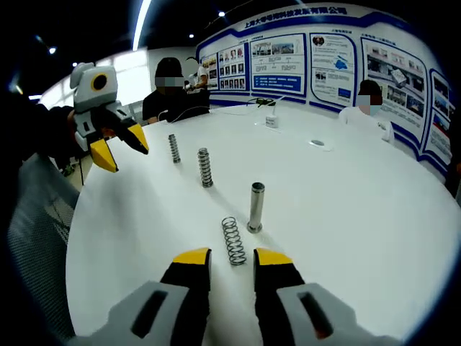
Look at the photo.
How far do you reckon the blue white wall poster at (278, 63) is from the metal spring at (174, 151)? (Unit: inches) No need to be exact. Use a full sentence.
The blue white wall poster at (278, 63) and the metal spring at (174, 151) are 100 inches apart.
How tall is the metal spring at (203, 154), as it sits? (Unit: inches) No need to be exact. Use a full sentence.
As it sits, the metal spring at (203, 154) is 2 inches tall.
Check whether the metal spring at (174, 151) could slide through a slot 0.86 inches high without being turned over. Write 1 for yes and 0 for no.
0
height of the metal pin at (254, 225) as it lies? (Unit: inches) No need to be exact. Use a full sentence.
In this pose, the height of the metal pin at (254, 225) is 2 inches.
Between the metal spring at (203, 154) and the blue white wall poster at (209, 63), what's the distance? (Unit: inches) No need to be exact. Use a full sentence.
The distance of the metal spring at (203, 154) from the blue white wall poster at (209, 63) is about 176 inches.
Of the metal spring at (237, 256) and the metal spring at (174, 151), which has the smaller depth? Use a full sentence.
Of the metal spring at (237, 256) and the metal spring at (174, 151), the lower depth value goes to the metal spring at (237, 256).
